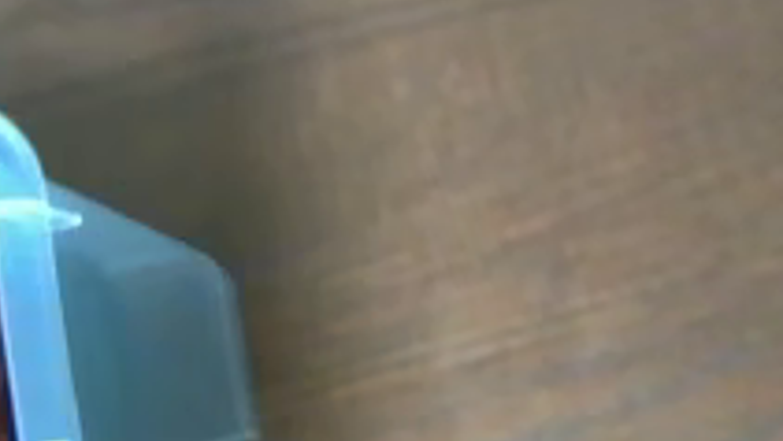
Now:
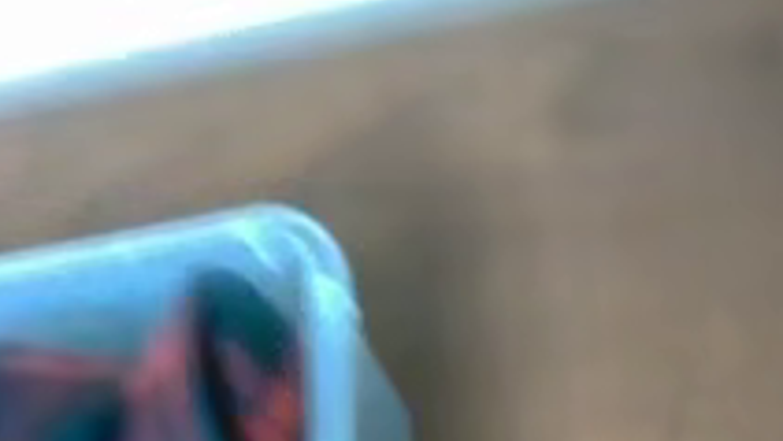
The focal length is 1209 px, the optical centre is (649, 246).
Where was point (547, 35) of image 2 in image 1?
out of view
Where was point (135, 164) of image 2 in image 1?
out of view
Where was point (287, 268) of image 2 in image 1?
out of view
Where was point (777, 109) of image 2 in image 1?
out of view
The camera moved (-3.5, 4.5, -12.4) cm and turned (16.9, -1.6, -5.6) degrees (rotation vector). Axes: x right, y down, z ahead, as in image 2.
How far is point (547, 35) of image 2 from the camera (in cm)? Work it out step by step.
In image 1: out of view, so can't triangulate
Estimated depth ≈ 58.9 cm
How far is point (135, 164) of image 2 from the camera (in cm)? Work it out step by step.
In image 1: out of view, so can't triangulate
Estimated depth ≈ 59.0 cm
